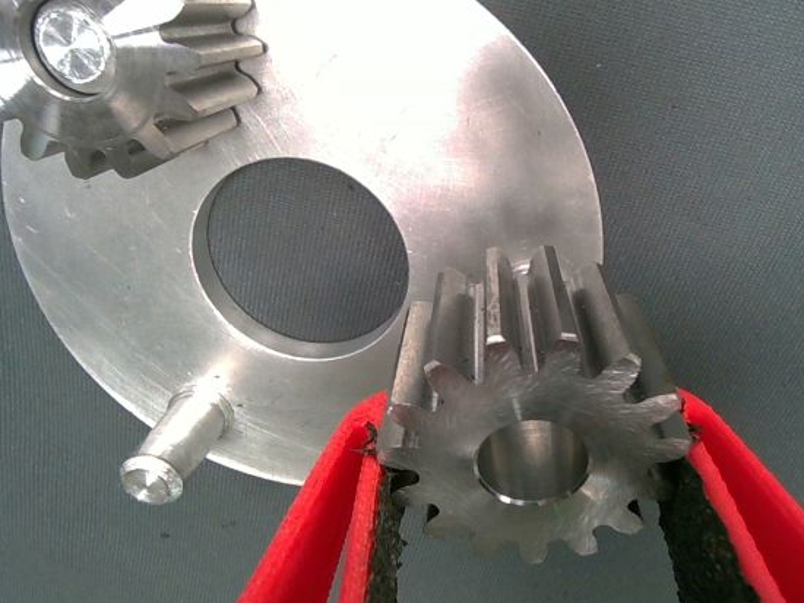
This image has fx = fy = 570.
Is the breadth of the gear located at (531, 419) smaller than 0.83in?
no

